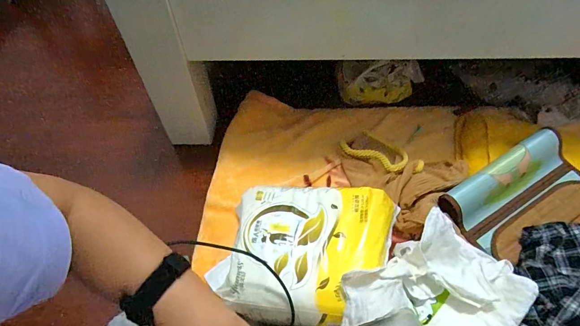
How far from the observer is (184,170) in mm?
930

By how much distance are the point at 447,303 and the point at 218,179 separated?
55.2cm

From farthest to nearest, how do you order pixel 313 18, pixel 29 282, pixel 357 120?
pixel 357 120
pixel 313 18
pixel 29 282

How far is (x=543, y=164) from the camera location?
757 mm

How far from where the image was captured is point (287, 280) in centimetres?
53.7

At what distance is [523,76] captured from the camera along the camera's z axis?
3.221 feet

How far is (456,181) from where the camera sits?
0.740 m

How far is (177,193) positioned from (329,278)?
1.736ft

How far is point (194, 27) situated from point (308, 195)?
426 millimetres

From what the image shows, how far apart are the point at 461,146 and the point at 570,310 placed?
42.1 cm

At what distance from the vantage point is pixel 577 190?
2.405ft

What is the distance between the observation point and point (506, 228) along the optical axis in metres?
0.709

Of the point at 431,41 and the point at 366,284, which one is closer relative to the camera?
the point at 366,284

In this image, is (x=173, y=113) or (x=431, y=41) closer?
(x=431, y=41)

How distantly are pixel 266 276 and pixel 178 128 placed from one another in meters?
0.575

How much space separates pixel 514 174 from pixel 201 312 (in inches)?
28.12

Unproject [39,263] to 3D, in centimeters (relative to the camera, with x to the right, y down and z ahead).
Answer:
(-17.4, 7.0, 23.6)

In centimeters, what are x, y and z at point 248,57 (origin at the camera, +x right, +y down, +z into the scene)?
(-9.2, -23.4, 75.5)

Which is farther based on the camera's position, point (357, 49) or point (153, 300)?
point (357, 49)

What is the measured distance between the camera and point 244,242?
1.950 feet

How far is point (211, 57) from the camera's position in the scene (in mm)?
756

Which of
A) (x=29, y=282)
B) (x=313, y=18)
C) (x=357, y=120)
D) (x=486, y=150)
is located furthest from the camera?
(x=357, y=120)

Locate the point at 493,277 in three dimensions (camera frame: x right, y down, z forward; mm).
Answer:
(353, 199, 588)
